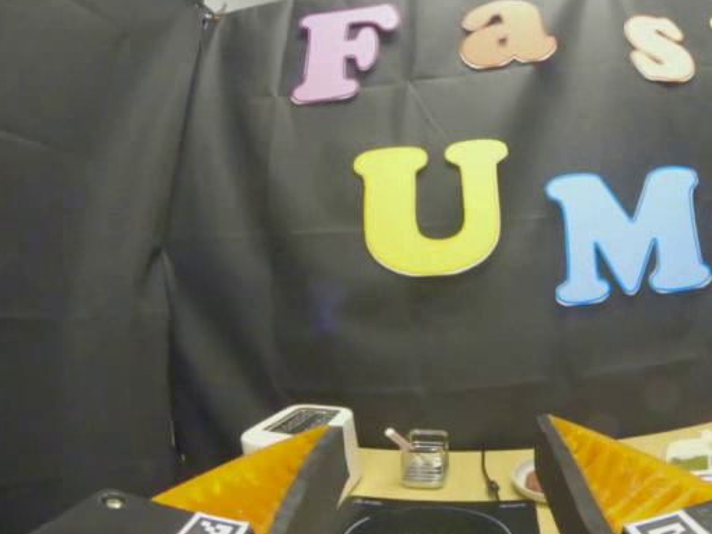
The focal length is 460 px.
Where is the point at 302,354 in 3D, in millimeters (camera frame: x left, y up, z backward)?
(130, -235, -1039)

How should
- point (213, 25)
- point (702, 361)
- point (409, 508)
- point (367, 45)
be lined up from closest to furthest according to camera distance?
point (409, 508) → point (702, 361) → point (367, 45) → point (213, 25)

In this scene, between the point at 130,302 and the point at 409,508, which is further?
the point at 130,302

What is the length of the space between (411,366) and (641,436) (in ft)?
1.868

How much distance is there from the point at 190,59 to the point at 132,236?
67.2 cm

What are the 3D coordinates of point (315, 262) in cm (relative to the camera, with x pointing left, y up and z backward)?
(9.6, 1.1, -104.5)

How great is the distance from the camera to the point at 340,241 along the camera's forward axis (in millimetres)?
1033

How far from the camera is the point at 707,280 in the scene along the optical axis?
806mm

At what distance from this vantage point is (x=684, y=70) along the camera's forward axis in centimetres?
82.6

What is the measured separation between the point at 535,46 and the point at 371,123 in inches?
19.35

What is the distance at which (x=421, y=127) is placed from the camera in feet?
3.308

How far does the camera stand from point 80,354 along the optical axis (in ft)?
2.782

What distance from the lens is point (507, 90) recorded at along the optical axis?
0.960 m

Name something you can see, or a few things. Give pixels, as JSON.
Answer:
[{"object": "black cloth wall", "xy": [24, 225]}]

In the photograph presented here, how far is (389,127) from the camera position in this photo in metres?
1.029

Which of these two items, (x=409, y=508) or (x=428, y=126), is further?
(x=428, y=126)

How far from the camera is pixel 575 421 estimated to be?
878mm

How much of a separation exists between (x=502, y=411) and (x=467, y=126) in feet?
2.487
